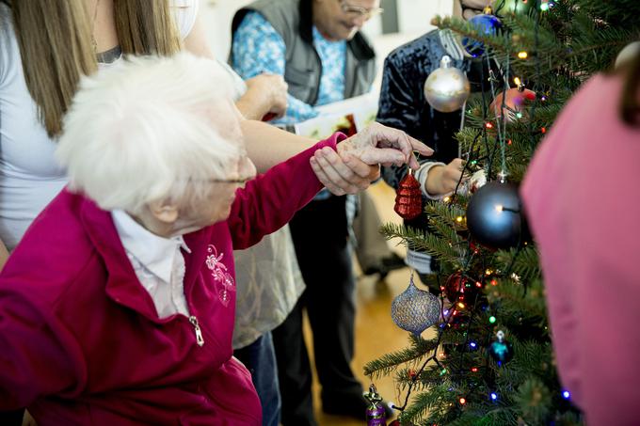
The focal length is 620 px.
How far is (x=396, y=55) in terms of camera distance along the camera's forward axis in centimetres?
159

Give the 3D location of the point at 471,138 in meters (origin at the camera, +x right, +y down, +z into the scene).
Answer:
(0.25, -0.12, 1.04)

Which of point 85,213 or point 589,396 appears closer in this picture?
point 589,396

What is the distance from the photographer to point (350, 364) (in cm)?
232

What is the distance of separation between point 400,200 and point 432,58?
59 cm

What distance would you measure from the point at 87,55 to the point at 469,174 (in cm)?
69

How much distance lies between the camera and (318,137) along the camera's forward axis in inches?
73.1

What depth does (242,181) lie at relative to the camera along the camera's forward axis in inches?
36.4

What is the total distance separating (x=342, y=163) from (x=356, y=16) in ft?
3.51

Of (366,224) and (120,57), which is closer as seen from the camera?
(120,57)

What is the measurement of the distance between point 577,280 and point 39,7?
91 cm

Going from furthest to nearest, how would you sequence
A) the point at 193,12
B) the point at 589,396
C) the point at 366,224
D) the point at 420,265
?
the point at 366,224, the point at 420,265, the point at 193,12, the point at 589,396

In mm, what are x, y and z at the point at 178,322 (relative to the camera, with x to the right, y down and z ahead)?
(-217, 167, 955)

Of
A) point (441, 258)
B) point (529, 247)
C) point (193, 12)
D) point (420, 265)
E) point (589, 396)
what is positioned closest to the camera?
point (589, 396)

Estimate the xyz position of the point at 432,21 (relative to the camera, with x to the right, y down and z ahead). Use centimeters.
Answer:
(15, -26, 85)

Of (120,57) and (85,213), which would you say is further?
(120,57)

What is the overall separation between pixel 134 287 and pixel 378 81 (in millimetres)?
3915

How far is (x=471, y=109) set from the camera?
1065 mm

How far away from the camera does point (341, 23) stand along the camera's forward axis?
6.61 feet

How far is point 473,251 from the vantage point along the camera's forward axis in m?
1.03

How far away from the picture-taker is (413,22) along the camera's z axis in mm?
4859

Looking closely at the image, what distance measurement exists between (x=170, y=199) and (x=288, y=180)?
30 centimetres

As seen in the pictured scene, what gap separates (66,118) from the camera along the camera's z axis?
95 cm
